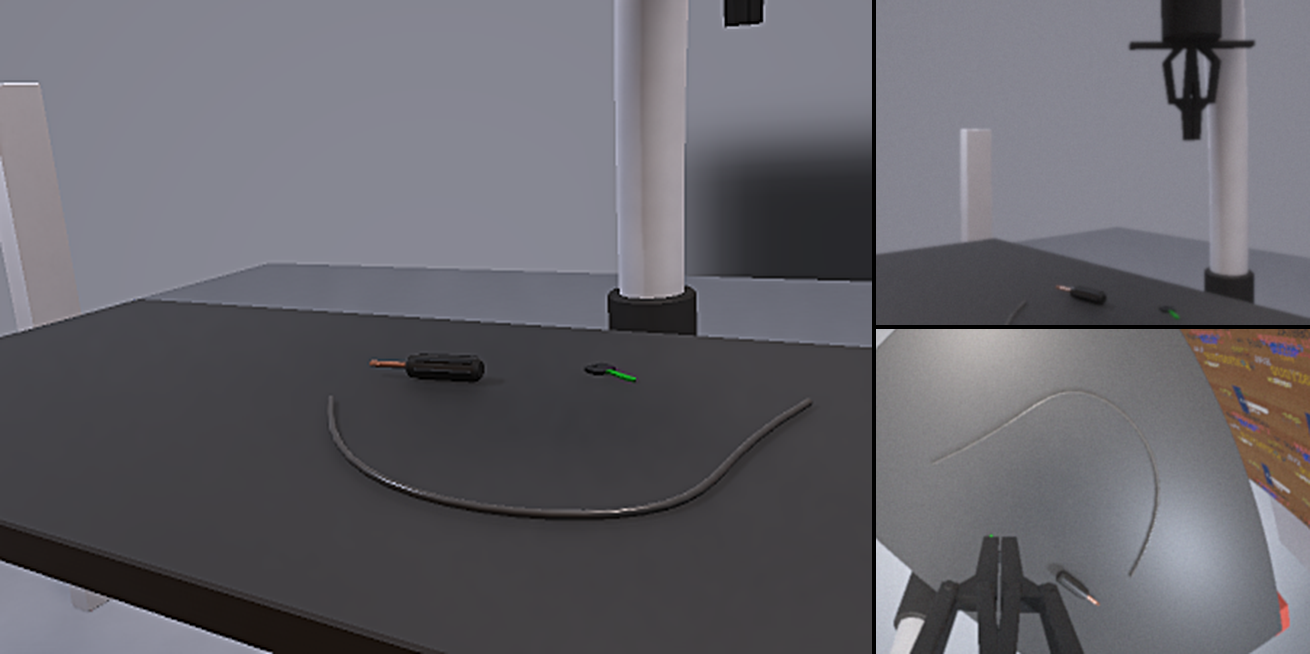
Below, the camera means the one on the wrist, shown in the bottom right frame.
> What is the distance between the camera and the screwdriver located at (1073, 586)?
Roughly 19.8 in.
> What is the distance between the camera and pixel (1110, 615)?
Roughly 22.9 in.
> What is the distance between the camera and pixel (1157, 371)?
Roughly 15.8 in.
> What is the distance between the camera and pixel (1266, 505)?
Roughly 67.2 in.
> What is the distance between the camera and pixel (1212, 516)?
Roughly 20.8 in.
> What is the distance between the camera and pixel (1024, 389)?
Roughly 14.7 in.
